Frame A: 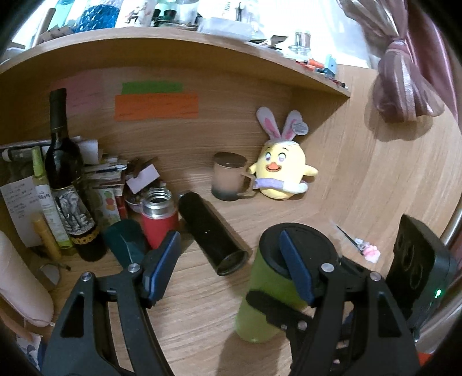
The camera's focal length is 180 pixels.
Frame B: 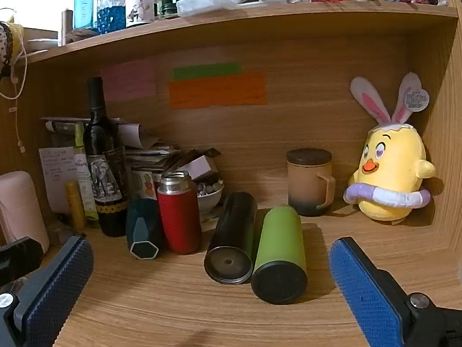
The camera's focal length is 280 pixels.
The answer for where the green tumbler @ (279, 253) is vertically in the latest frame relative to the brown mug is down.
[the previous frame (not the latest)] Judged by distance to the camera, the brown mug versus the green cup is farther.
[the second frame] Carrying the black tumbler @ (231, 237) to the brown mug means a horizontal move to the right in the frame.
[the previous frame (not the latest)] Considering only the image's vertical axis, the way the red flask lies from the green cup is up.
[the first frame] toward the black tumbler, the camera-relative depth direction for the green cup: farther
